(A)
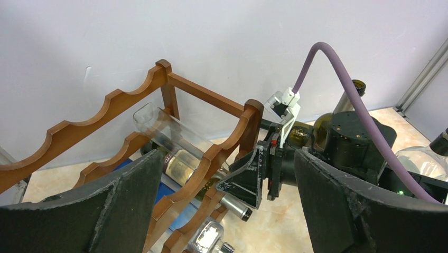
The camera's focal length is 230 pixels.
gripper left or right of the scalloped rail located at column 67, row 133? Right.
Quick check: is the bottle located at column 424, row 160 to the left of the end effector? No.
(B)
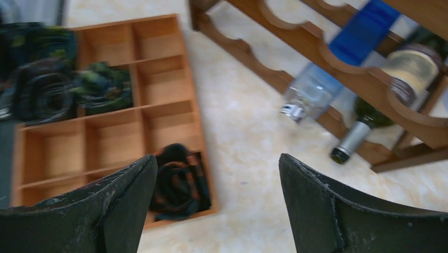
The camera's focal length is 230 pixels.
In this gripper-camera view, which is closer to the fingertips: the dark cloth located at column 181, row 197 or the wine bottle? The dark cloth.
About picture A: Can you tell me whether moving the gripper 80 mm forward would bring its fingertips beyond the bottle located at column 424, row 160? No.
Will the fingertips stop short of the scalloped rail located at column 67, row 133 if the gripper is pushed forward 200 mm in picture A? No.
